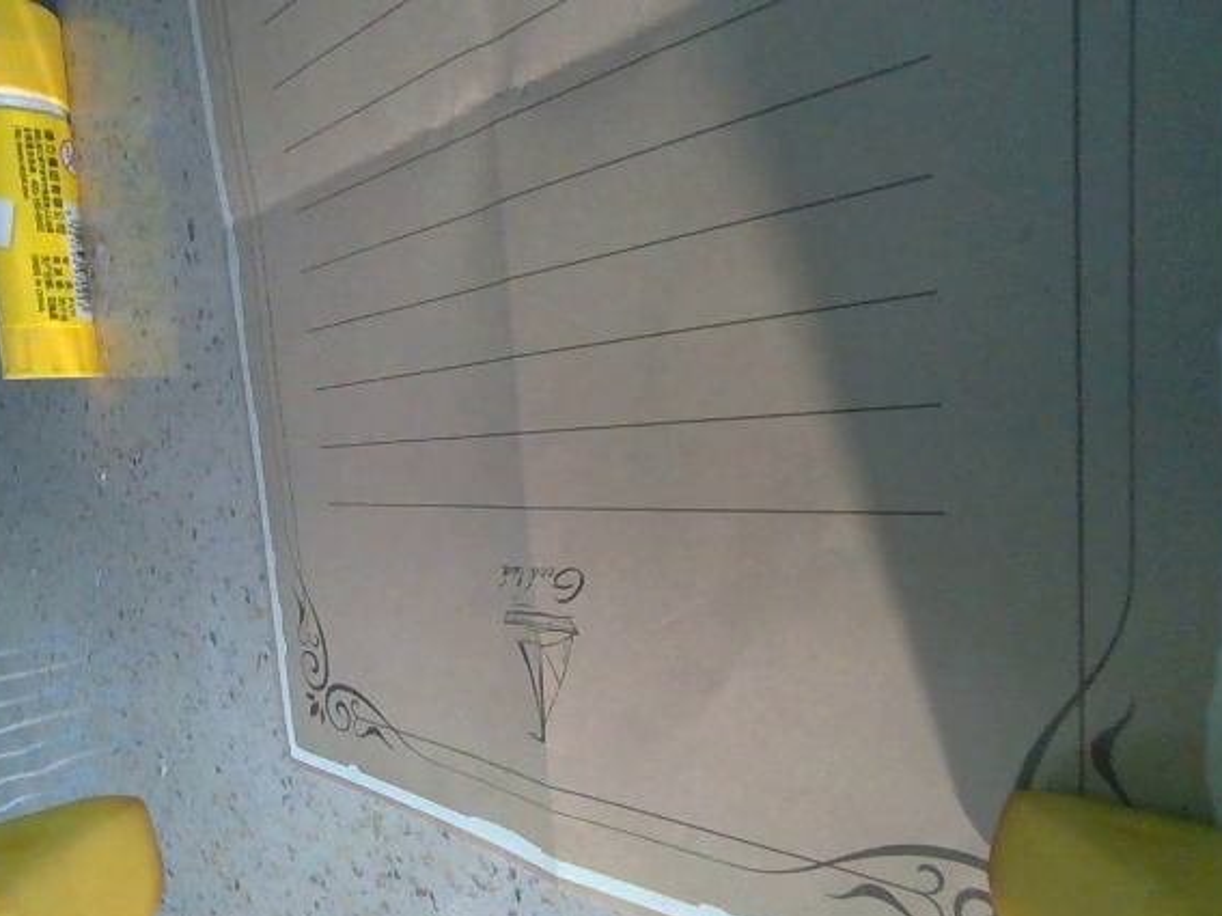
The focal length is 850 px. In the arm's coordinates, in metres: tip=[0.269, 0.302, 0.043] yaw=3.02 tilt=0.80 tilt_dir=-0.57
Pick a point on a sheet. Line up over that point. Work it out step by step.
Sheet: pixel (738, 365)
Spot straight below the gripper: (735, 748)
Offset right in the image ≈ 0.001 m
Offset up in the image ≈ 0.052 m
Image right, in the arm's axes = (cos(yaw), sin(yaw)) = (cos(3.02), sin(3.02)) = (-0.993, 0.121)
Image up, in the arm's axes = (-sin(yaw), cos(yaw)) = (-0.121, -0.993)
Move = offset right * image right + offset up * image up = 0.001 * (-0.993, 0.121) + 0.052 * (-0.121, -0.993) = (-0.007, -0.052) m
Target = tip + move = (0.269, 0.302) + (-0.007, -0.052) = (0.262, 0.250) m
Length of the move = sqrt((-0.007)^2 + (-0.052)^2) = 0.052 m
Lined up before moving (within 0.02 m)? 0.052 >= 0.02, so no
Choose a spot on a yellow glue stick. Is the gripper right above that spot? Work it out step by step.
Yellow glue stick: pixel (9, 52)
Spot straight below the gripper: (735, 748)
Offset right in the image ≈ -0.210 m
Offset up in the image ≈ 0.143 m
Image right, in the arm's axes = (cos(yaw), sin(yaw)) = (cos(3.02), sin(3.02)) = (-0.993, 0.121)
Image up, in the arm's axes = (-sin(yaw), cos(yaw)) = (-0.121, -0.993)
Move = offset right * image right + offset up * image up = -0.210 * (-0.993, 0.121) + 0.143 * (-0.121, -0.993) = (0.191, -0.167) m
Target = tip + move = (0.269, 0.302) + (0.191, -0.167) = (0.460, 0.135) m
Length of the move = sqrt(0.191^2 + (-0.167)^2) = 0.254 m
Lined up (within 0.02 m)? 0.254 >= 0.02, so no
